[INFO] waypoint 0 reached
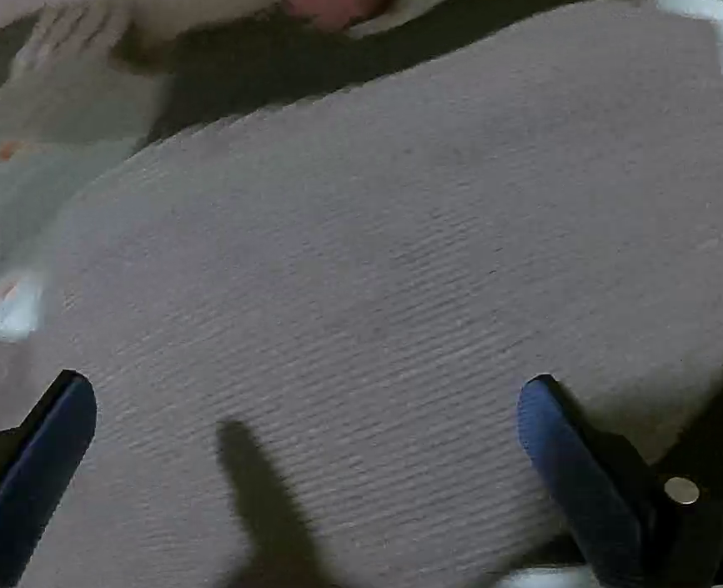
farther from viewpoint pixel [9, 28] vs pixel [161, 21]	Pixel [161, 21].
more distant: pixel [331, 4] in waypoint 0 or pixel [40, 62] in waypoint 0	Pixel [331, 4] in waypoint 0.
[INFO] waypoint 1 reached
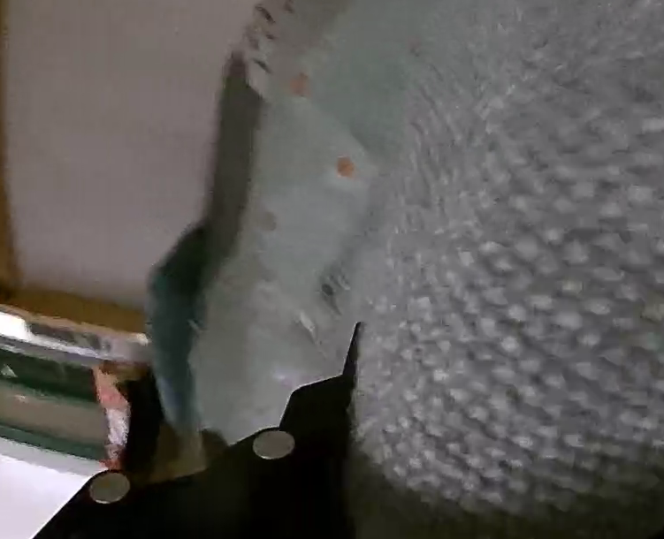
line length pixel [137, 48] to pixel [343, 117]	34in.
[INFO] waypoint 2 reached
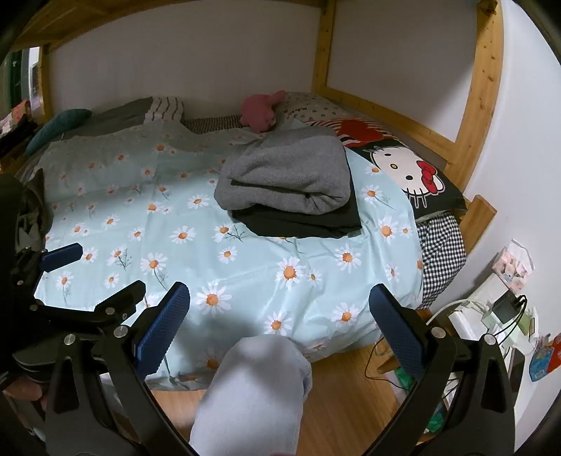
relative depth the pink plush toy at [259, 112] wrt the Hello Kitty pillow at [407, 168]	16in.
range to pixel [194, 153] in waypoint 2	27in.
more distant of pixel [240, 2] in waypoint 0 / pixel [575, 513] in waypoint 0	Pixel [240, 2] in waypoint 0.
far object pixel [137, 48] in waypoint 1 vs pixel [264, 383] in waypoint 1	Pixel [137, 48] in waypoint 1.
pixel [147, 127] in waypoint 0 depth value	17in.
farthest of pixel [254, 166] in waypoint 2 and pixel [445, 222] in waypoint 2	Pixel [445, 222] in waypoint 2.
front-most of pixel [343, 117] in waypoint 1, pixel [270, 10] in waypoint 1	Pixel [343, 117] in waypoint 1.
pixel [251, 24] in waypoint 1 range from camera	42in.
